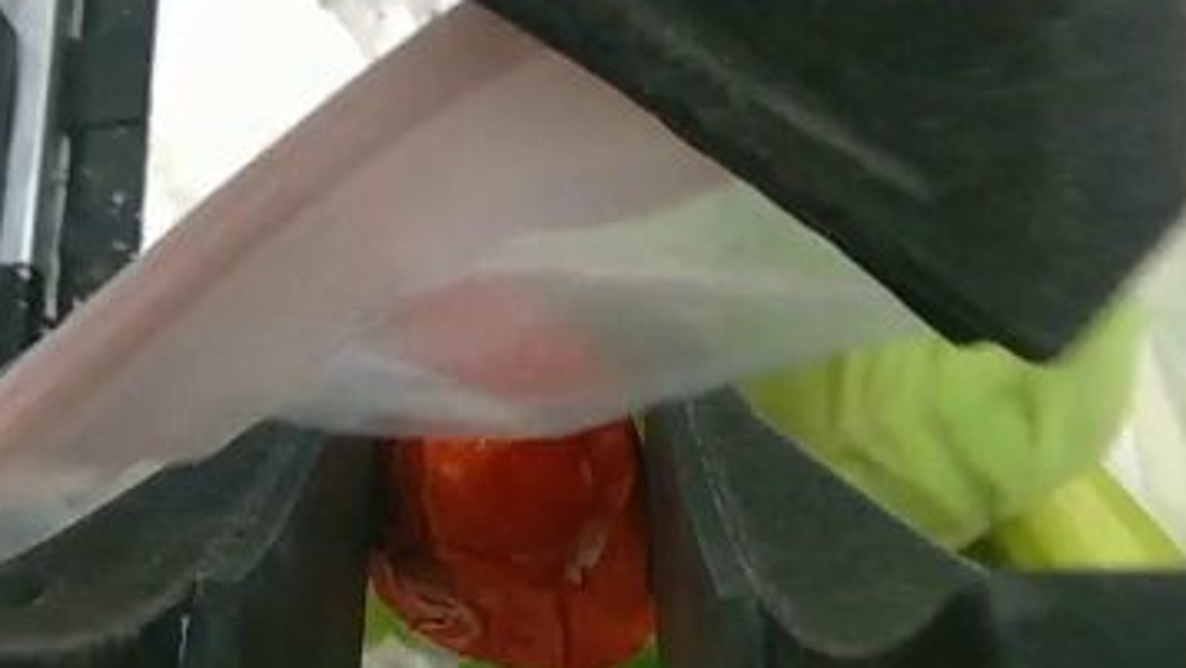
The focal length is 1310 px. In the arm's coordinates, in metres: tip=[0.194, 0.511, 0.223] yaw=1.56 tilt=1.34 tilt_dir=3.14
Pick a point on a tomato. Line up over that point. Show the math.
Tomato: pixel (509, 559)
Where the gripper would land: (585, 622)
Offset right in the image ≈ 0.000 m
Offset up in the image ≈ -0.025 m, after correcting for the viewing angle (in raw pixels, the point is above the landing spot)
Image right, in the arm's axes = (cos(yaw), sin(yaw)) = (cos(1.56), sin(1.56)) = (0.011, 1.000)
Image up, in the arm's axes = (-sin(yaw), cos(yaw)) = (-1.000, 0.011)
Move = offset right × image right + offset up × image up = 0.000 × (0.011, 1.000) + (-0.025) × (-1.000, 0.011) = (0.025, 0.000) m
Target = tip + move = (0.194, 0.511) + (0.025, 0.000) = (0.219, 0.511) m
Length of the move = √(0.025² + 0.000²) = 0.025 m
Lined up before the move (within 0.02 m)? 0.025 ≥ 0.02, so no
